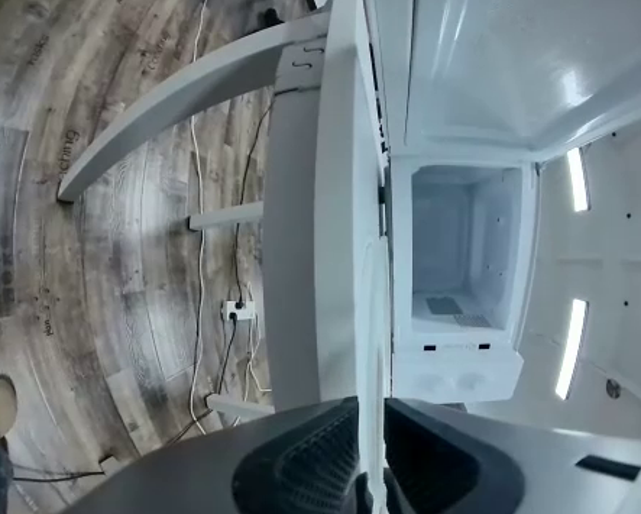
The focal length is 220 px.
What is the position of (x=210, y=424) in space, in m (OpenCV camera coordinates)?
(-0.502, 0.671, 0.742)

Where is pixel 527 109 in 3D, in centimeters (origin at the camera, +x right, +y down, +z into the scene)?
(18.7, -15.7, 13.6)

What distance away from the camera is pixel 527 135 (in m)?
0.176

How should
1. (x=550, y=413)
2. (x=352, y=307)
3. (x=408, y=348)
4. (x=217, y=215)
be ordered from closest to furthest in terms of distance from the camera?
(x=352, y=307) < (x=408, y=348) < (x=217, y=215) < (x=550, y=413)

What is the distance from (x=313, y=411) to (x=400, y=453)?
4.6cm

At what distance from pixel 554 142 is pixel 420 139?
0.165 meters

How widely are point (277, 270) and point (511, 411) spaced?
15.184ft

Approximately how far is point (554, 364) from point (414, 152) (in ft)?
13.246

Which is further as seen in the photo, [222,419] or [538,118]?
[222,419]

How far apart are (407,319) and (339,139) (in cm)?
30.4

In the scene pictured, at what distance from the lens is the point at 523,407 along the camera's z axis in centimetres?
207.1

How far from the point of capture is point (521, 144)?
0.192 metres

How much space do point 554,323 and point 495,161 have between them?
13.372 ft

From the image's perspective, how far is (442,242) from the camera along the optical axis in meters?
0.509

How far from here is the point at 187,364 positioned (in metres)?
0.739

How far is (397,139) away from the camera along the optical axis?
0.794ft

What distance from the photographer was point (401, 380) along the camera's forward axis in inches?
12.46

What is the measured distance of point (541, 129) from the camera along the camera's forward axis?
6.06 inches

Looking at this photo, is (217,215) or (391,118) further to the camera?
(217,215)

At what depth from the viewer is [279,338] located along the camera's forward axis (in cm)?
15.0

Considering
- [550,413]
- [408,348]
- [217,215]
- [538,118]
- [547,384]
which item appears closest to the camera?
[538,118]

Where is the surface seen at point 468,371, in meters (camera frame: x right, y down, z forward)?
(0.242, 0.190, 0.277)

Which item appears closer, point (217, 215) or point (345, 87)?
point (345, 87)
